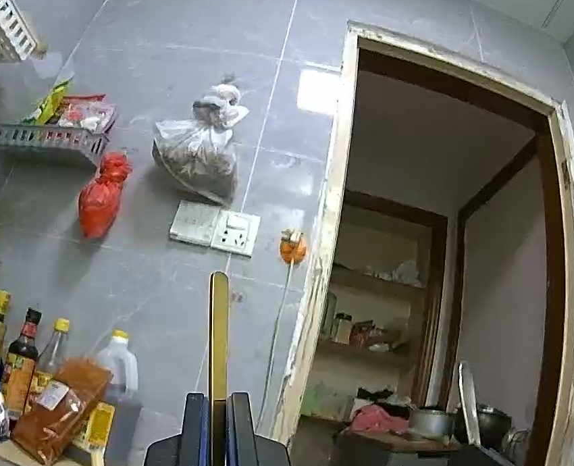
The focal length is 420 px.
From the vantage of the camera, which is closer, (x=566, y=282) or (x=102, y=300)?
(x=102, y=300)

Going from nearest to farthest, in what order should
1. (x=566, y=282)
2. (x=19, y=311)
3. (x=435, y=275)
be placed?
1. (x=19, y=311)
2. (x=566, y=282)
3. (x=435, y=275)

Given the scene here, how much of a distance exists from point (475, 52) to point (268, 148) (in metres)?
0.790

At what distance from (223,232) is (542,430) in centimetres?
93.5

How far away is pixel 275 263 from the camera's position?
821mm

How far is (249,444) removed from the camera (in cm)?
8.7

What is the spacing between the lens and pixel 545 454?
78.2 cm

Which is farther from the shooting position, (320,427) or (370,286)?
(370,286)

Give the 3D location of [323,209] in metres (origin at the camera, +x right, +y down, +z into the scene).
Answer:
(0.078, -0.051, 0.879)

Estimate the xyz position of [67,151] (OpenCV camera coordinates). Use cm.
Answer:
(-44.8, -18.6, 77.1)

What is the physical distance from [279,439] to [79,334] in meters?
0.445

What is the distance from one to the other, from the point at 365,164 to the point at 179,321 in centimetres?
173.2

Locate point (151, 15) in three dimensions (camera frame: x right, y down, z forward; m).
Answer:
(-0.363, -0.664, 1.067)

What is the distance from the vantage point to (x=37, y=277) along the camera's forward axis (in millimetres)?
755

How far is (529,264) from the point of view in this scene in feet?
4.574

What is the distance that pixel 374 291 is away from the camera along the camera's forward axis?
7.318 feet

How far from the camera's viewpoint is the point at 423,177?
2.206 m

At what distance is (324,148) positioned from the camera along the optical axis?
3.060 ft

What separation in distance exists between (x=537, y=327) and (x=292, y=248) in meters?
1.004

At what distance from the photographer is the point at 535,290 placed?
131.1cm

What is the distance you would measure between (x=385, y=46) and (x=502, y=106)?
1.419 ft

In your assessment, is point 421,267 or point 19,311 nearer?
point 19,311

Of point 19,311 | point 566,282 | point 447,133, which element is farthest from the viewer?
point 447,133
